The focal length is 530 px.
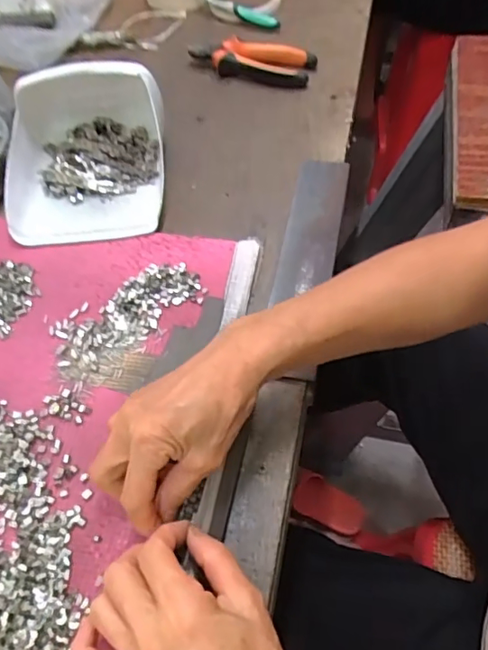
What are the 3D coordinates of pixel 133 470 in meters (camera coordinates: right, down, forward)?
(-0.065, 0.085, 0.311)

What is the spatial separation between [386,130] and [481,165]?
875 mm

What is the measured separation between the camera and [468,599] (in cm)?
51.0

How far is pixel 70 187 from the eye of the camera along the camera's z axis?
1.737 ft

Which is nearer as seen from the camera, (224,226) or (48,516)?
(48,516)

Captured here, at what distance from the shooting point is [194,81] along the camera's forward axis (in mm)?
642

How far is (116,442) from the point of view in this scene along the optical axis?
328 mm

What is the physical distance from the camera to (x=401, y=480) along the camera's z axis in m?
1.063

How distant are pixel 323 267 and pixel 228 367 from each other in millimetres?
182

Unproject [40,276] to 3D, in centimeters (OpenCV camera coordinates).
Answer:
(-18.5, -4.4, 47.9)

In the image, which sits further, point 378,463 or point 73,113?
point 378,463

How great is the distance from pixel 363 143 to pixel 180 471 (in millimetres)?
1440

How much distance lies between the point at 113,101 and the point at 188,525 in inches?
17.27

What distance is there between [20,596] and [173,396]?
0.531 feet

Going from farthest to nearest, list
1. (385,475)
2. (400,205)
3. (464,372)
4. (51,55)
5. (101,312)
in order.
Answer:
(385,475)
(400,205)
(51,55)
(464,372)
(101,312)

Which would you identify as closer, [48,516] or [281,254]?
[48,516]

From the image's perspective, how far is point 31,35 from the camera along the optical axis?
668mm

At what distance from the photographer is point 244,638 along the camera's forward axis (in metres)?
0.274

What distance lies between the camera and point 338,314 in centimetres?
34.7

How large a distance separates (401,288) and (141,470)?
7.93 inches

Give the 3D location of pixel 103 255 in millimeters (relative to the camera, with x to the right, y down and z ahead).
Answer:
(-130, -64, 490)

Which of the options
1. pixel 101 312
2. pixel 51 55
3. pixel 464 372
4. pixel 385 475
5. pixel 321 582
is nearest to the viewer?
pixel 101 312

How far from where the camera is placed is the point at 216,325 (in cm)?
44.7
